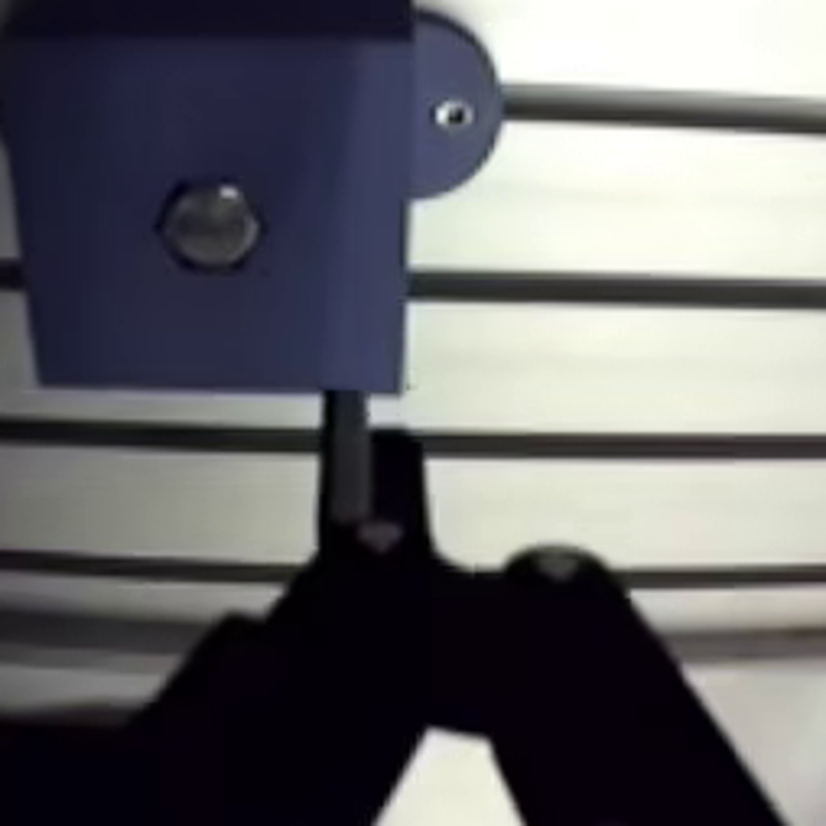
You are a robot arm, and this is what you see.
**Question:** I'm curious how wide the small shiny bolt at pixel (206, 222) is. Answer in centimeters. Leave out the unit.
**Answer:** 1.9

